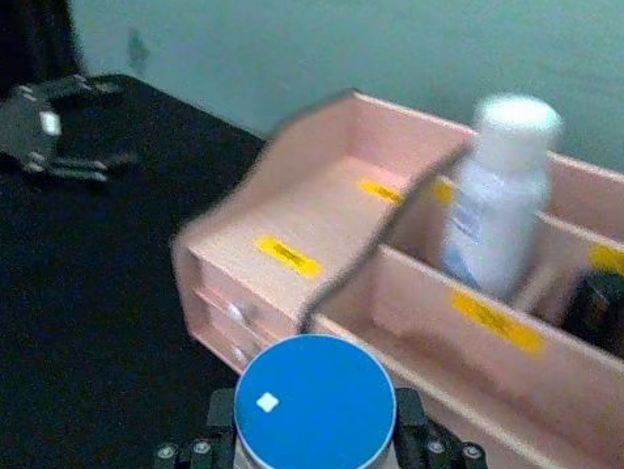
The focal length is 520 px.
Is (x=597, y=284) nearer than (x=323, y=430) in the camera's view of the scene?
No

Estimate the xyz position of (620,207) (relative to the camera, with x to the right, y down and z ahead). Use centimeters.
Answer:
(18.1, -1.6, 30.8)

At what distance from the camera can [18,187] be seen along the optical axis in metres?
0.556

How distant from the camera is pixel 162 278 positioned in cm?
43.5

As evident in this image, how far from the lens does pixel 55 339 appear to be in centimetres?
37.8

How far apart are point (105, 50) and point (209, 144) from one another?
1.256 ft

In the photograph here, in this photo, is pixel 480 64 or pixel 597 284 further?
pixel 480 64

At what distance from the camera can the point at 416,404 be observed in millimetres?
151

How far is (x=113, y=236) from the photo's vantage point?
1.584ft

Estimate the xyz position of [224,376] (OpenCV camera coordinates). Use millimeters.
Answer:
(-61, 98, 351)

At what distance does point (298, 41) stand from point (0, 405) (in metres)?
0.431

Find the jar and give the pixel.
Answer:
(315, 408)

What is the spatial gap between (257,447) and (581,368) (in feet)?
0.564

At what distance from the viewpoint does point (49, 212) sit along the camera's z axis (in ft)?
1.696

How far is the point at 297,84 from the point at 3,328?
377 millimetres

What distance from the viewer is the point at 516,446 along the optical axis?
8.40 inches

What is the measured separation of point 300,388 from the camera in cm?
15.2

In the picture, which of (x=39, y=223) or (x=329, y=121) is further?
(x=39, y=223)
